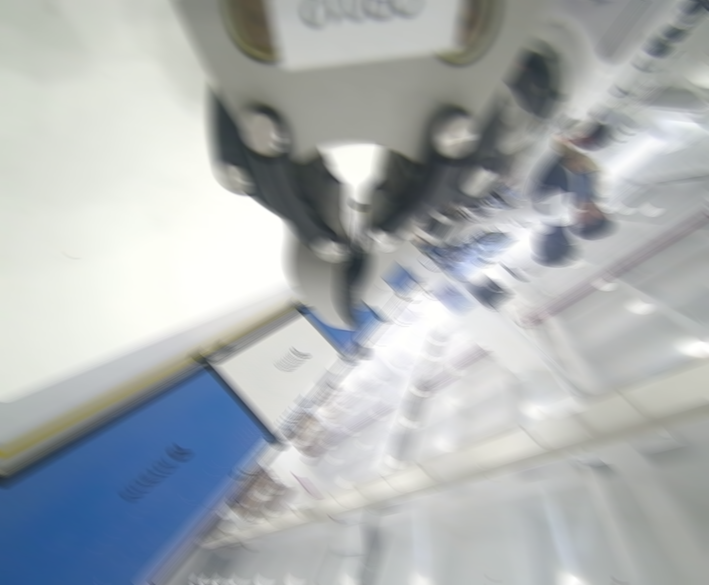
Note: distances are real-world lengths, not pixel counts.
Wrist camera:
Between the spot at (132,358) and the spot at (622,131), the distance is 9.3 m.
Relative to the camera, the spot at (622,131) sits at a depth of 5.4 m.
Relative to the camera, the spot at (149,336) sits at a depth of 0.4 m.
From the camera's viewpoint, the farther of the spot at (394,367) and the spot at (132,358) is the spot at (394,367).
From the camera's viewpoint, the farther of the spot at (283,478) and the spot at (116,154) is the spot at (283,478).
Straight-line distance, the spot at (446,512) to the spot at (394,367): 3.8 m.
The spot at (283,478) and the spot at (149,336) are 9.9 m apart.
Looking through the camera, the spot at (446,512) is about 5.9 m away.
